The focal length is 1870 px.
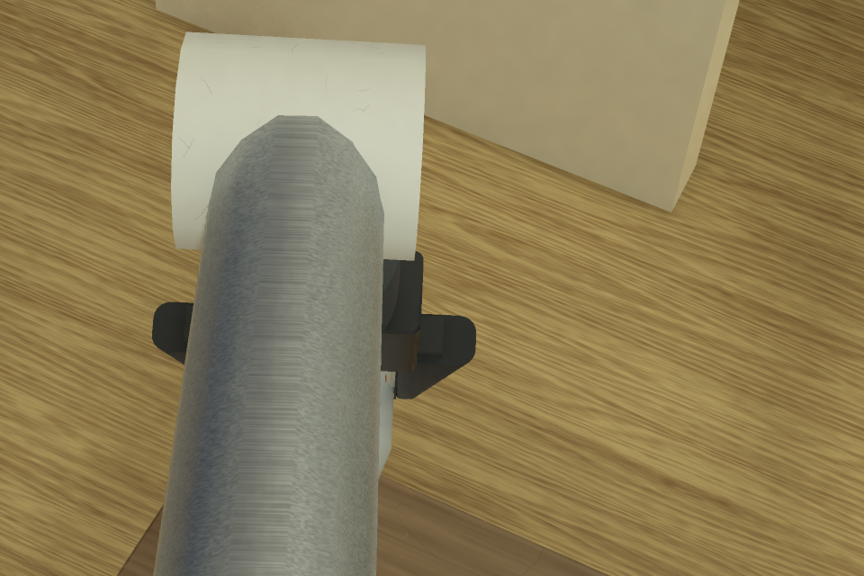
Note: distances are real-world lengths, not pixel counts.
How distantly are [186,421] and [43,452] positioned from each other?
5.110 feet

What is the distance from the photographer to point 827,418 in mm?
1996

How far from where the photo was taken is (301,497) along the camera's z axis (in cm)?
37.2

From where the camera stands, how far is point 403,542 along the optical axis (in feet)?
3.28

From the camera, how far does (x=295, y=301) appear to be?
41.9 centimetres

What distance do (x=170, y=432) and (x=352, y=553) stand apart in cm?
158.9

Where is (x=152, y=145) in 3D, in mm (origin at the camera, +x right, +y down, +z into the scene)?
(-323, -165, 2169)

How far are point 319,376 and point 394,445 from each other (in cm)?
154.9

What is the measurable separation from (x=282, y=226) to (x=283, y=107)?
49 millimetres

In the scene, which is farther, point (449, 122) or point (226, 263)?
point (449, 122)

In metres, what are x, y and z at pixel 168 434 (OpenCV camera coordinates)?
(-0.272, 0.151, 1.935)

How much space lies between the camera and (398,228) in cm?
48.8

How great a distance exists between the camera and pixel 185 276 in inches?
81.04

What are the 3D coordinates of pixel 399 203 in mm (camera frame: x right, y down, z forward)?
(-8, -22, 482)

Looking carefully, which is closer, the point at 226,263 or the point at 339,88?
the point at 226,263

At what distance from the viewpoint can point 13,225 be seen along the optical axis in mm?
2087

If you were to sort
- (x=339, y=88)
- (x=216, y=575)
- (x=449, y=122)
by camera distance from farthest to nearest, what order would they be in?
(x=449, y=122), (x=339, y=88), (x=216, y=575)

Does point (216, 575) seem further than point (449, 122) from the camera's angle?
No

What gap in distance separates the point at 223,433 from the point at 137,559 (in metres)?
0.62

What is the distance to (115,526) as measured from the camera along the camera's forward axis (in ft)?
6.12

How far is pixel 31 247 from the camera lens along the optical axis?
6.792 feet

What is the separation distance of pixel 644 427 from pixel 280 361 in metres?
1.60

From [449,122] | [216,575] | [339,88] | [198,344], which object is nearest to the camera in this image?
[216,575]
